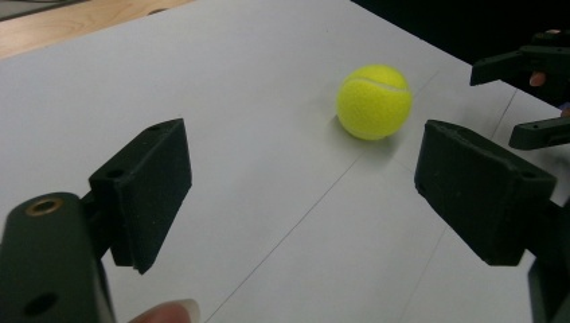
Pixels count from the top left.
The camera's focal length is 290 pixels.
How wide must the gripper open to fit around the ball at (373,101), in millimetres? 63 mm
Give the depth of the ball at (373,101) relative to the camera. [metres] 0.239 m
